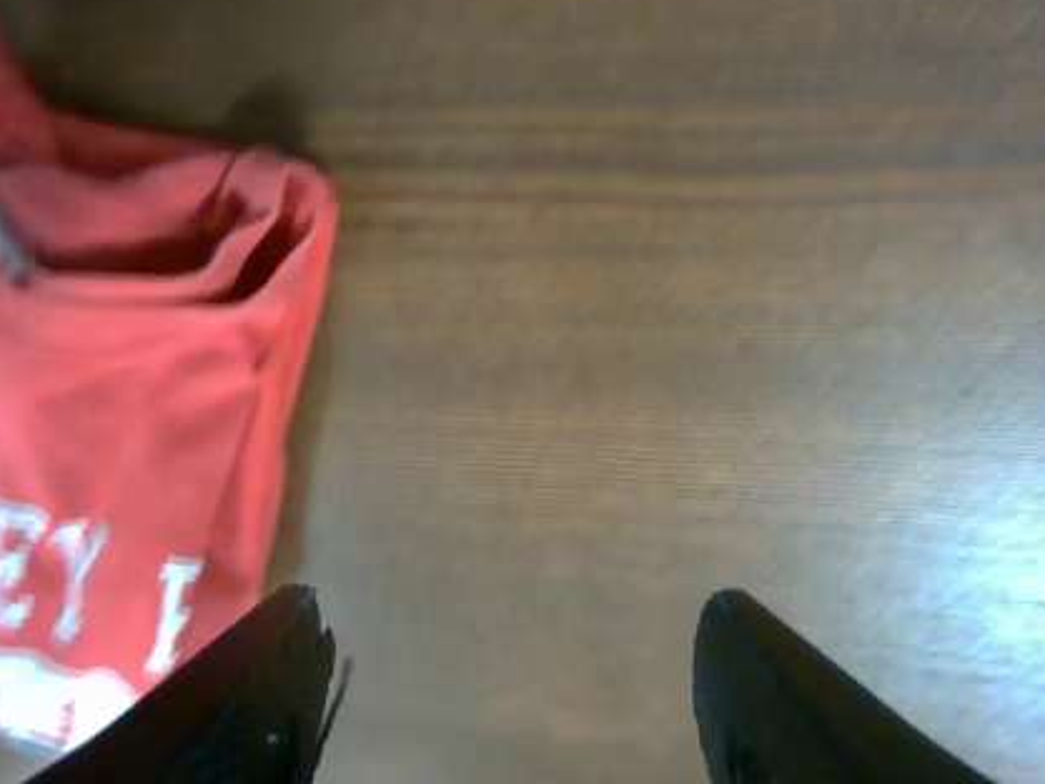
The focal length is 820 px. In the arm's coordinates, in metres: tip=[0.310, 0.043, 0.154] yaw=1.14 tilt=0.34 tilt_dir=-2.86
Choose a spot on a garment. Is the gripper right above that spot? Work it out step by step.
Garment: at (68, 266)
Where the gripper would land: (633, 355)
Error right in the image ≈ -0.165 m
Error up in the image ≈ 0.028 m
Image right, in the arm's axes = (cos(yaw), sin(yaw)) = (cos(1.14), sin(1.14)) = (0.418, 0.909)
Image up, in the arm's axes = (-sin(yaw), cos(yaw)) = (-0.909, 0.418)
Move = error right × image right + error up × image up = -0.165 × (0.418, 0.909) + 0.028 × (-0.909, 0.418) = (-0.094, -0.138) m
Goal = tip + move = (0.310, 0.043) + (-0.094, -0.138) = (0.216, -0.095) m
Length of the move = √((-0.094)² + (-0.138)²) = 0.167 m
Lined up (within 0.02 m)? 0.167 ≥ 0.02, so no
